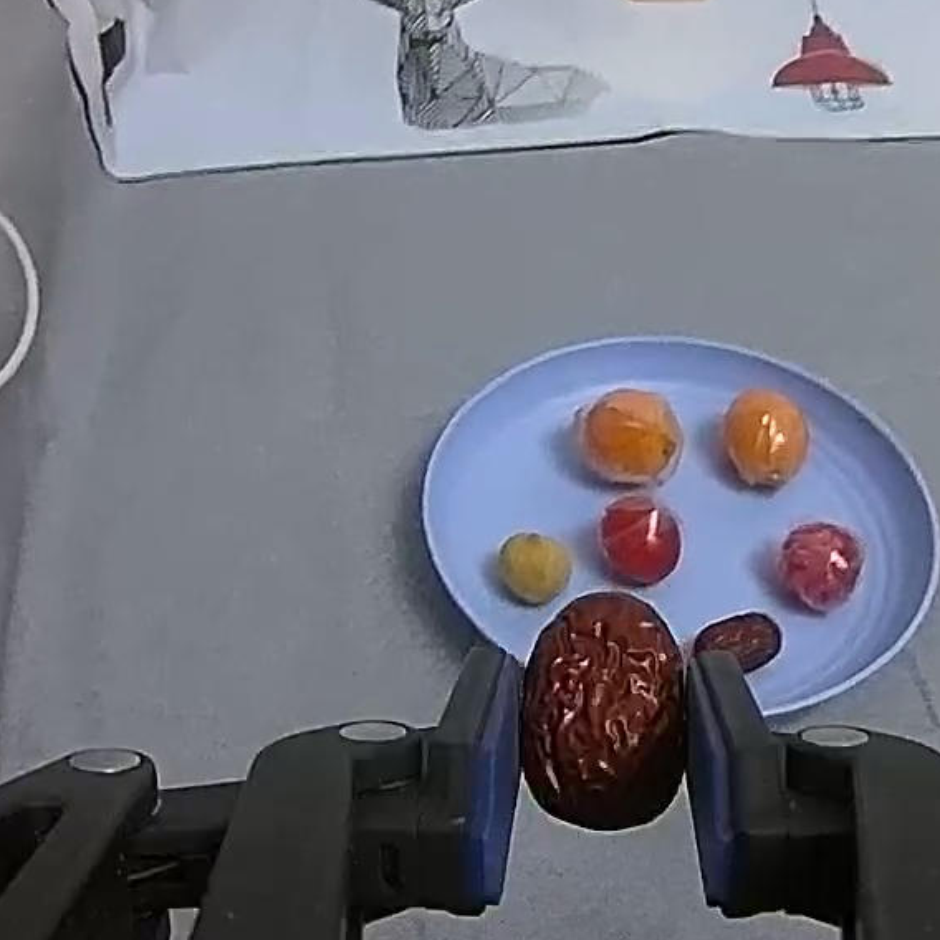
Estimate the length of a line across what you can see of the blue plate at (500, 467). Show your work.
Real span: about 20.0 cm
Opposite edges: (430, 456), (937, 576)
Span in pixels = sqrt((937 - 430)^2 + (576 - 456)^2) = 521 px
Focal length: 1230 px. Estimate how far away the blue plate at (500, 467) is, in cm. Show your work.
Depth = focal length * real span / span in pixels = 1230 * 20.0 / 521 = 47.2 cm
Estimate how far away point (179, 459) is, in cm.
49.0
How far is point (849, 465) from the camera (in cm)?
50.2
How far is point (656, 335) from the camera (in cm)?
53.7
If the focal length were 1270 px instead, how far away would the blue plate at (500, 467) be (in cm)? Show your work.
Depth = focal length * real span / span in pixels = 1270 * 20.0 / 521 = 48.8 cm
